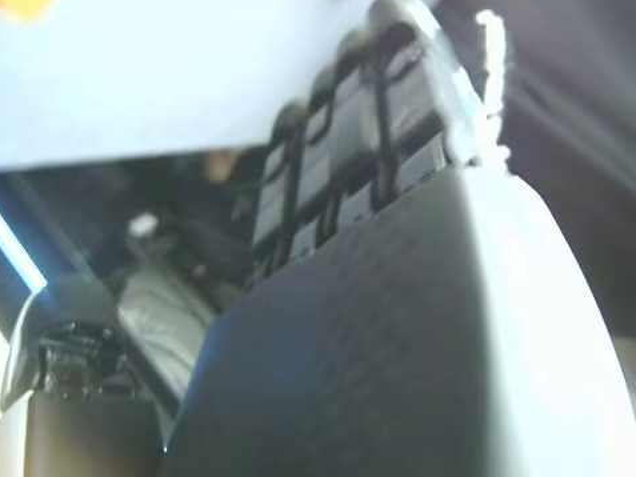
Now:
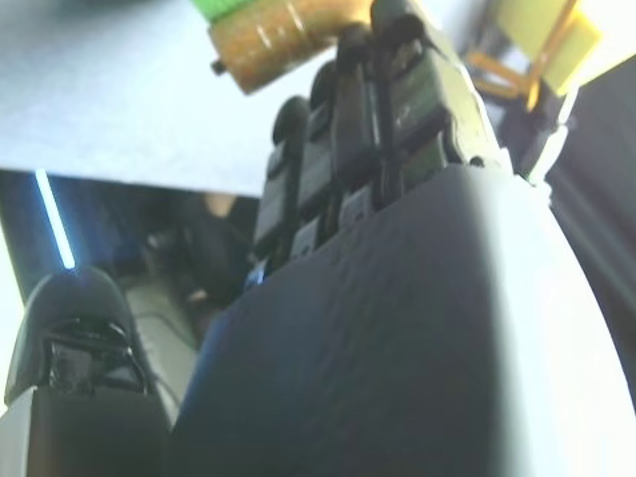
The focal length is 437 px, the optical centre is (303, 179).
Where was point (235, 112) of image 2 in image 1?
[105, 61]
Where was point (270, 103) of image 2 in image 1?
[141, 43]
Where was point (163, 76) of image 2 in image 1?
out of view
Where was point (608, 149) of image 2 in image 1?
[532, 9]
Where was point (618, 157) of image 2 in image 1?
[542, 14]
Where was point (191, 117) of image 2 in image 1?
[56, 78]
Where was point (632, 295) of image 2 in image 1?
[581, 145]
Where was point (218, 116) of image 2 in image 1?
[87, 70]
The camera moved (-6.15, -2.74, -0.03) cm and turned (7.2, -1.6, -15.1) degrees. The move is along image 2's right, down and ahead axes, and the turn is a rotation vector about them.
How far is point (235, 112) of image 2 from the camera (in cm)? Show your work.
Match in image 1: (105, 61)
Lens distortion: small
With the camera's turn undone = (105, 61) rotated by (-7.2, 1.6, 15.1) degrees = (154, 75)
Disparity in x = 154 - 235 = -81 px
Pixels from centre = 154 - 303 = -149 px
Depth = (focal length * move right - pixels from centre * move ahead) / disparity = (437 * (-6.15) - (-149) * (-0.03)) / (-81) = (-2687.55 - 4.47) / (-81) = -2692.02 / (-81) = 33.2 cm
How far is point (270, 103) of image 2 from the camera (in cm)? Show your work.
Match in image 1: (141, 43)
Lens distortion: small
With the camera's turn undone = (141, 43) rotated by (-7.2, 1.6, 15.1) degrees = (192, 68)
Disparity in x = 192 - 270 = -78 px
Pixels from centre = 192 - 303 = -111 px
Depth = (focal length * move right - pixels from centre * move ahead) / disparity = (437 * (-6.15) - (-111) * (-0.03)) / (-78) = (-2687.55 - 3.33) / (-78) = -2690.88 / (-78) = 34.5 cm
